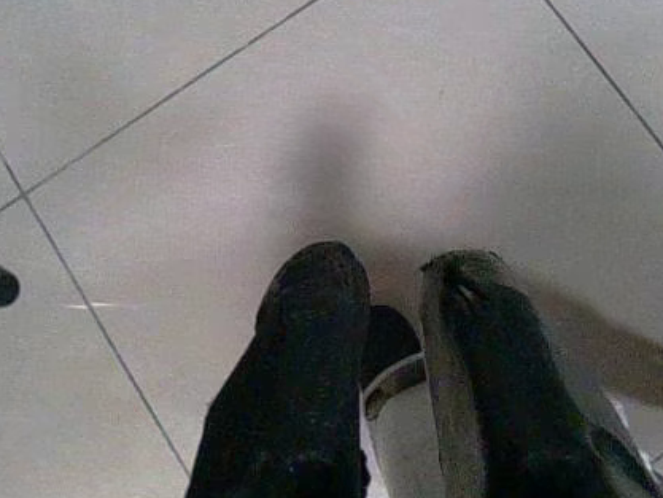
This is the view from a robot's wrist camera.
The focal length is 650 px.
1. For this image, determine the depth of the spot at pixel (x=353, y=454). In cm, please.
6.4
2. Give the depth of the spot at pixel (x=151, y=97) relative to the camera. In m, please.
0.656
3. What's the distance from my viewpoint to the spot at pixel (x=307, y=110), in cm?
64.1
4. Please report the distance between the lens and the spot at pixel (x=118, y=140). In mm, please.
655
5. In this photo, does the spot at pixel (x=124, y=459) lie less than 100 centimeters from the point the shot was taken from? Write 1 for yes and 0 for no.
1
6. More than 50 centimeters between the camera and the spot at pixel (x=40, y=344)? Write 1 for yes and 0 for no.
1
